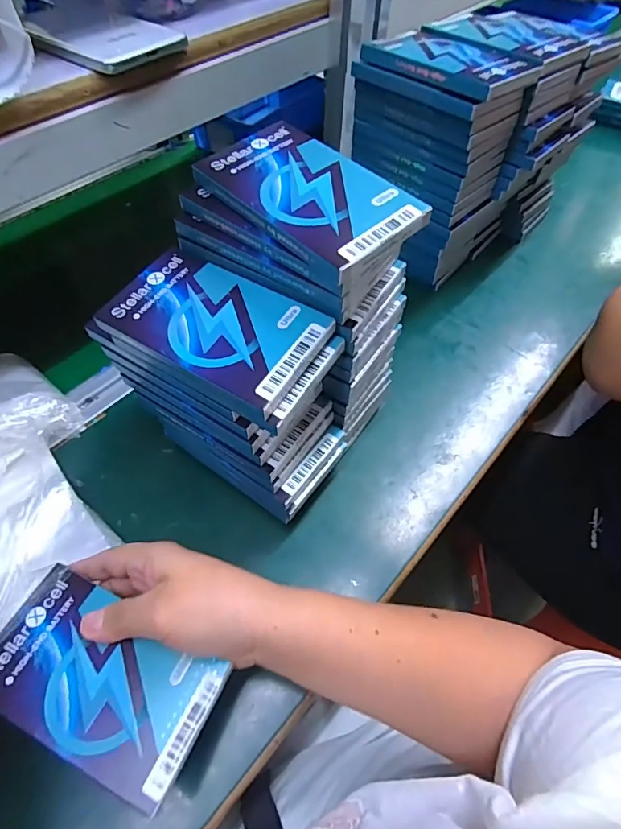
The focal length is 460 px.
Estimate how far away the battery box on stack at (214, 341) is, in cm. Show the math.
Opposite edges: (131, 281), (300, 375)
Actual span ≈ 12.1 cm
Span in pixels = sqrt((300 - 131)^2 + (375 - 281)^2) = 193 px
Distance = focal length * actual span / span in pixels = 460 * 12.1 / 193 = 28.8 cm
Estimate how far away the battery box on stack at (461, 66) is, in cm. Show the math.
Opposite edges: (363, 44), (525, 89)
Actual span ≈ 14.3 cm
Span in pixels = sqrt((525 - 363)^2 + (89 - 44)^2) = 168 px
Distance = focal length * actual span / span in pixels = 460 * 14.3 / 168 = 39.2 cm
